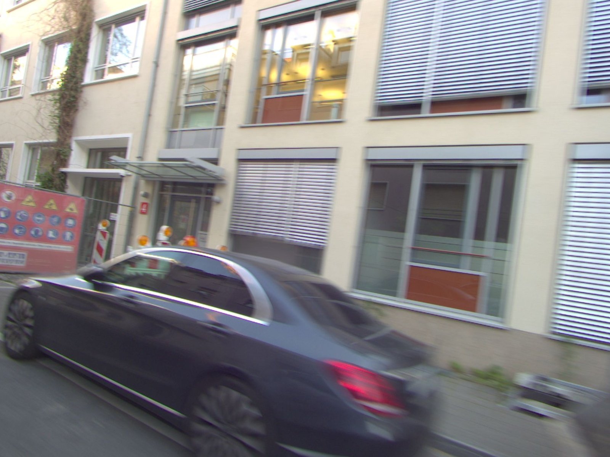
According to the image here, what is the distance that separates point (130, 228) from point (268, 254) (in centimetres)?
452

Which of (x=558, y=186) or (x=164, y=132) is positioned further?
(x=164, y=132)

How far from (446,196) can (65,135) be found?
1201 centimetres

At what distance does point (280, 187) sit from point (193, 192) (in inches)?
178

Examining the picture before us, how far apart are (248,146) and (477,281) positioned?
5380 mm

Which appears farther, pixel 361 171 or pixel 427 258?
pixel 361 171

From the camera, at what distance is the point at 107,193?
11894mm

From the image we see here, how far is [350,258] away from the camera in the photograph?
700cm

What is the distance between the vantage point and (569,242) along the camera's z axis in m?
5.46

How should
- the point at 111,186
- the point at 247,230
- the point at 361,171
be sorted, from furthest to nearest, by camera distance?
the point at 111,186, the point at 247,230, the point at 361,171

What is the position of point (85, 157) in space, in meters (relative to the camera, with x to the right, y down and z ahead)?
(-7.50, -2.35, 12.67)

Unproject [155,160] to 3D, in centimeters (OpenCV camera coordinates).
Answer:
(-403, -175, 1006)

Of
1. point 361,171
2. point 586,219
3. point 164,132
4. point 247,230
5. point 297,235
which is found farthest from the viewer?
point 164,132

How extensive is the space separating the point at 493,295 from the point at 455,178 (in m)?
2.74

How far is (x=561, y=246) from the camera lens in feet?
18.3

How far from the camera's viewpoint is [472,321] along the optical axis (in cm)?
581

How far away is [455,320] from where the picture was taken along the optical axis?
5.94 meters

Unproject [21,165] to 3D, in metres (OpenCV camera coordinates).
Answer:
(-10.85, -2.33, 14.17)

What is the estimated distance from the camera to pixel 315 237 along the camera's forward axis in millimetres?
7455

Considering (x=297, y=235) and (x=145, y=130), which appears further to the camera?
(x=145, y=130)

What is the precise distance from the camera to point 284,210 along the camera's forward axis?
7878mm

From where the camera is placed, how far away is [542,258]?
552 cm

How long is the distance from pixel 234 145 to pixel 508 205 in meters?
7.69
